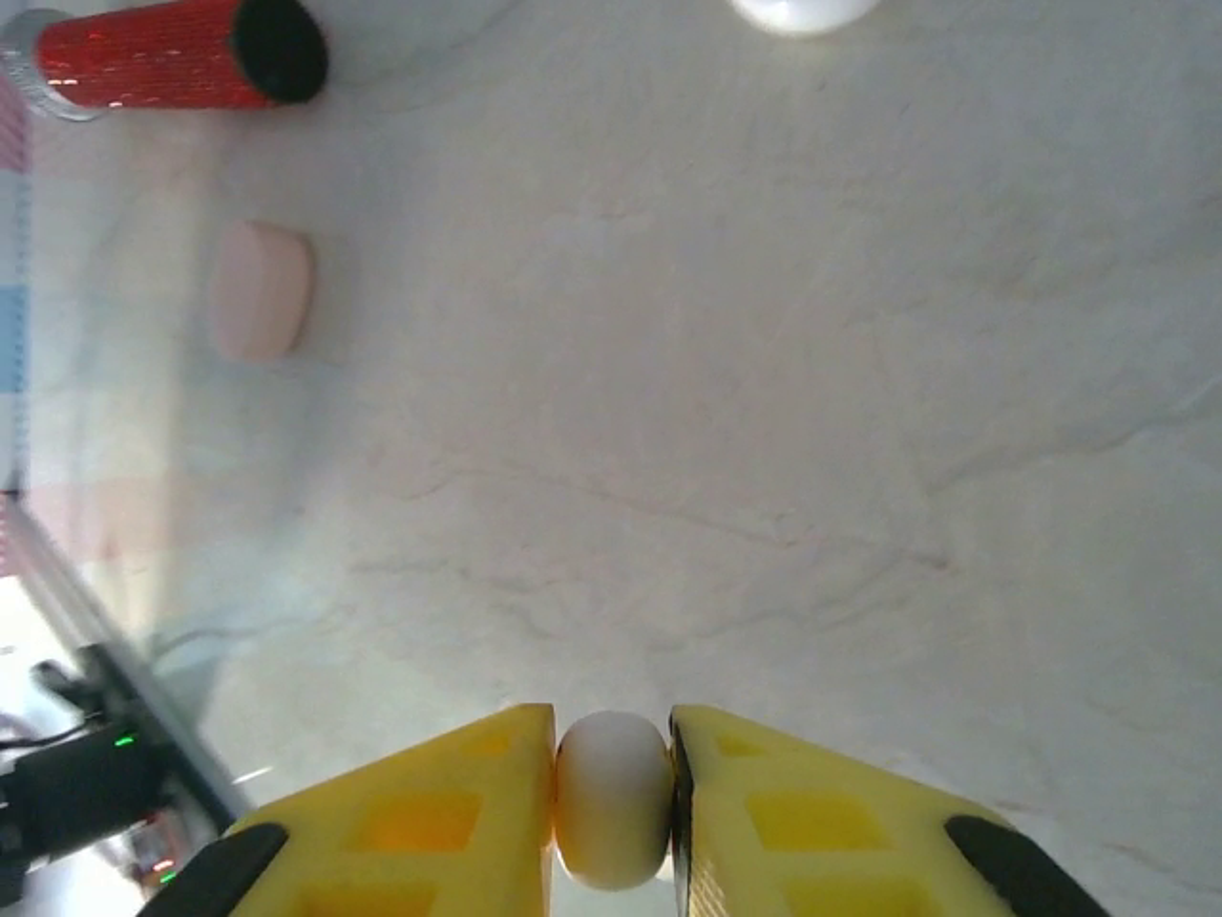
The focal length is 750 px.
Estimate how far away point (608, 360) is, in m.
0.220
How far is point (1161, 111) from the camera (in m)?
0.136
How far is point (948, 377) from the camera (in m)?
0.163
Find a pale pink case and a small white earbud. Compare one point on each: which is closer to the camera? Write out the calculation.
Pale pink case: pixel (260, 291), depth ≈ 29.3 cm
Small white earbud: pixel (613, 793), depth ≈ 8.3 cm
Comparison: 8.3 < 29.3
Closer: small white earbud
